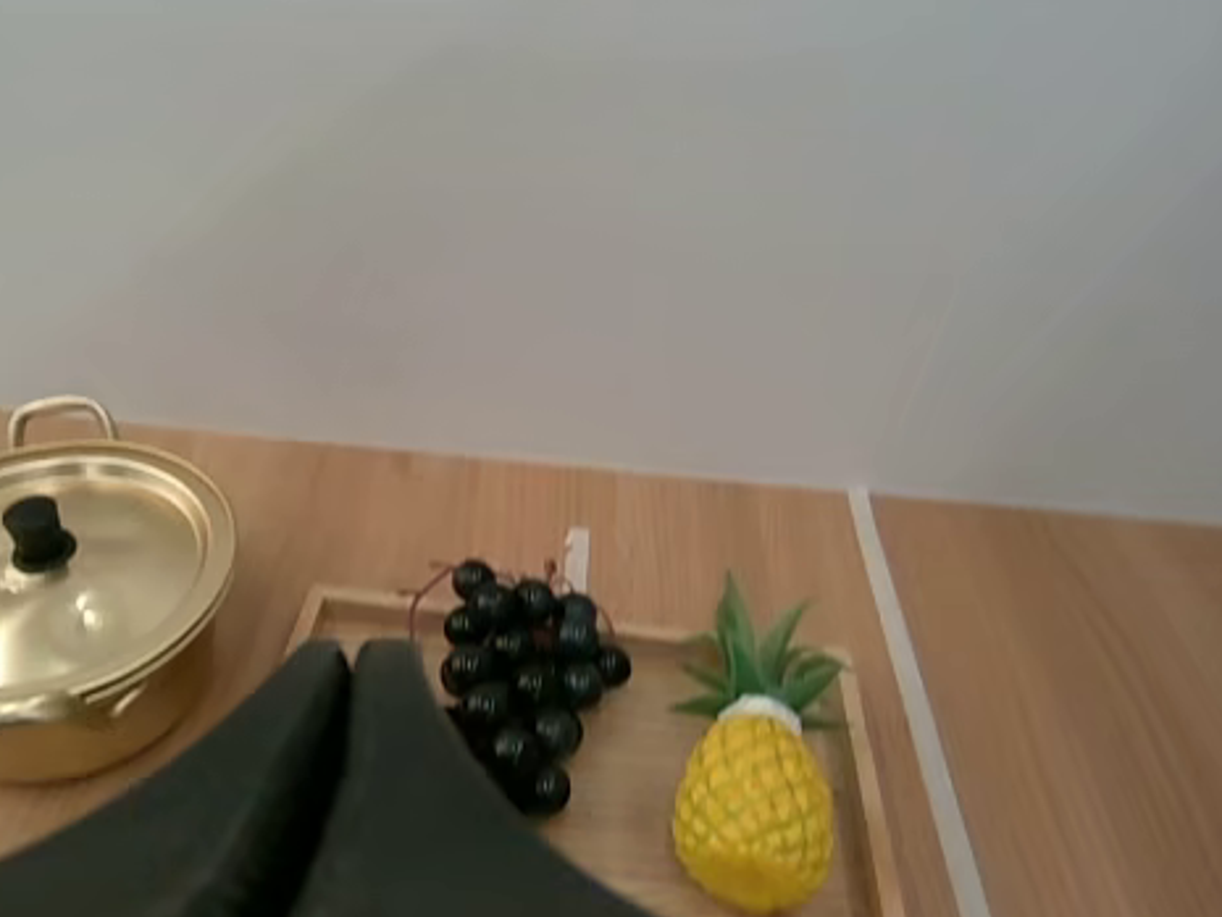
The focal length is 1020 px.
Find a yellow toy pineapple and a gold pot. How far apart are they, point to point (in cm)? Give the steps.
Yellow toy pineapple: pixel (755, 800), depth ~ 36.0 cm
Gold pot: pixel (30, 603), depth ~ 42.1 cm
Gap in the image plane ~ 29.0 cm
Depth gap = 42.1 - 36.0 = 6.1 cm
Distance = sqrt(gap in the image plane**2 + depth gap**2) = sqrt(29.0**2 + 6.1**2) = 29.6 cm
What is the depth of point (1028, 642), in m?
0.51
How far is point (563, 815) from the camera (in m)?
0.42
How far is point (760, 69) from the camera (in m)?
0.47
